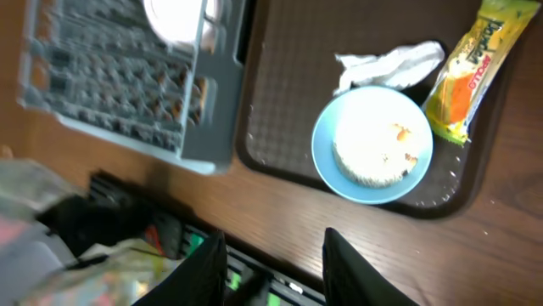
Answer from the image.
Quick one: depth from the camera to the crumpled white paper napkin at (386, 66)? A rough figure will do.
0.30 m
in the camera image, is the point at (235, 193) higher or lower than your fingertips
Higher
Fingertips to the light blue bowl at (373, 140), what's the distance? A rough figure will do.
0.26 m
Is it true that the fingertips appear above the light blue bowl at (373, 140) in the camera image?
No
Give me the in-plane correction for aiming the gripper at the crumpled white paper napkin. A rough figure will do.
Right 0.13 m and up 0.03 m
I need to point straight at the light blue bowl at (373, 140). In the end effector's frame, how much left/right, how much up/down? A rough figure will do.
Right 0.12 m and down 0.05 m
